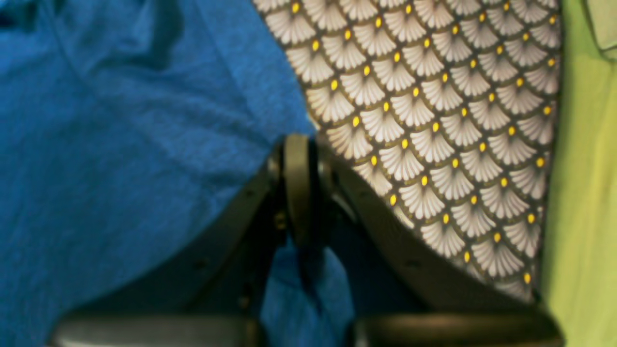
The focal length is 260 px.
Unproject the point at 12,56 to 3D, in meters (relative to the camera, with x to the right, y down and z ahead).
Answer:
(-0.163, -0.065, 0.142)

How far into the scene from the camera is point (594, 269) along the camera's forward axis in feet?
0.607

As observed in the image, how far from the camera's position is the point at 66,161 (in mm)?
140

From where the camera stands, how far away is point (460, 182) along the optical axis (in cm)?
17.8

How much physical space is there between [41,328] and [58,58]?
142 millimetres

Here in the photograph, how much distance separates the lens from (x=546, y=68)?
0.666 feet

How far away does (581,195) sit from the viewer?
191 millimetres

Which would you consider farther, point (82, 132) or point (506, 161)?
point (506, 161)

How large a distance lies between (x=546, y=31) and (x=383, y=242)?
260 millimetres

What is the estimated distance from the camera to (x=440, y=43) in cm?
18.9

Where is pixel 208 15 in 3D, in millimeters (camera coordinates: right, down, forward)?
(-62, -98, 162)

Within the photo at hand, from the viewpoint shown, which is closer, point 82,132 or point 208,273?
point 208,273

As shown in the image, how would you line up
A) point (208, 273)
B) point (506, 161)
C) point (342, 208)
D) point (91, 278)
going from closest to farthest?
point (208, 273)
point (342, 208)
point (91, 278)
point (506, 161)

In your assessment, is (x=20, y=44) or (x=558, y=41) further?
(x=558, y=41)

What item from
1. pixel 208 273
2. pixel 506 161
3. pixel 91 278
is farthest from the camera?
pixel 506 161

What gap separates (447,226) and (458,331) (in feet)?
0.500

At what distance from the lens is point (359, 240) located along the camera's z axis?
0.073 m

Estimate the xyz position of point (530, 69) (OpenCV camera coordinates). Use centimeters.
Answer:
(17.0, -8.0, 20.0)

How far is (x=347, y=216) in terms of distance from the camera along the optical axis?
0.080m

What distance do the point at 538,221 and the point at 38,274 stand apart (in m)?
0.301

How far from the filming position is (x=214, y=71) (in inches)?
6.30

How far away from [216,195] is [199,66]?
79mm

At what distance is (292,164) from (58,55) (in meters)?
0.157
